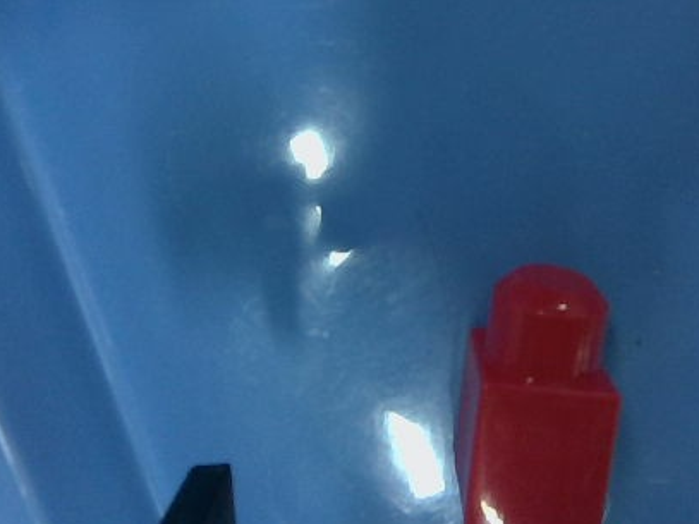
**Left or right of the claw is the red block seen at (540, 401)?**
Right

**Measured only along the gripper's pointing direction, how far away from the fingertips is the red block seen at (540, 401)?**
1.6 centimetres

